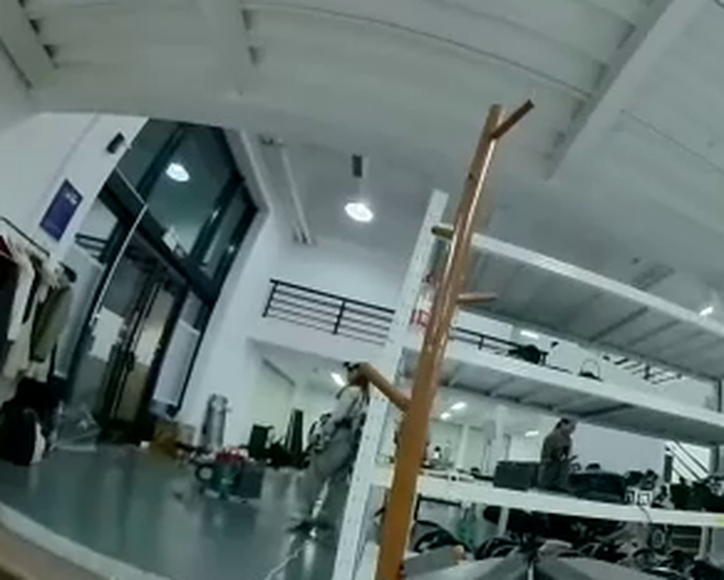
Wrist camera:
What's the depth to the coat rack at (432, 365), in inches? 19.0 inches
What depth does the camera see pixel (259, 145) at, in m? 5.962 meters
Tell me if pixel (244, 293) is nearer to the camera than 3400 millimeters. No
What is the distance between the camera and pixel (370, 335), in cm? 727.4 centimeters
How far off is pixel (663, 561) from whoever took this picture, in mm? 1055 millimeters
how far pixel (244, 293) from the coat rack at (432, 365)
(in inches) 277.1 inches
